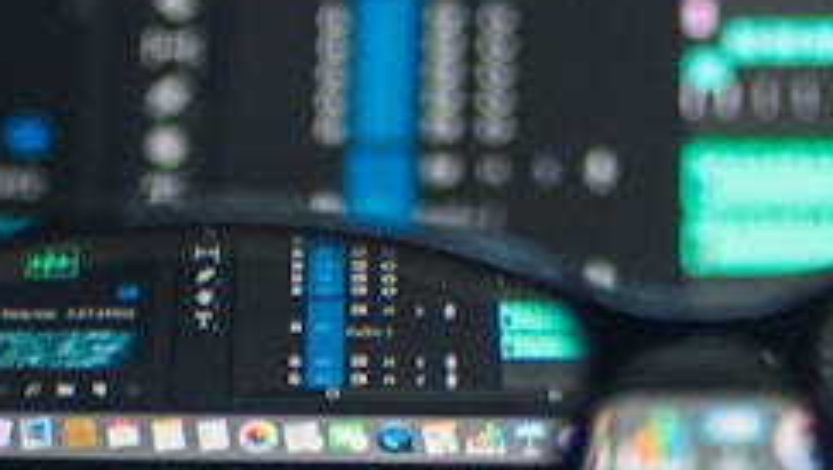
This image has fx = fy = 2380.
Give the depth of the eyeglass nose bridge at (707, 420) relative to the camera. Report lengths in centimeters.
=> The depth is 18.7 cm.
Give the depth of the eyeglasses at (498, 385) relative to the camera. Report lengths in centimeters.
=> The depth is 16.8 cm.
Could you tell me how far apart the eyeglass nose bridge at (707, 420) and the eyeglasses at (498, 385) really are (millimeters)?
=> approx 25 mm
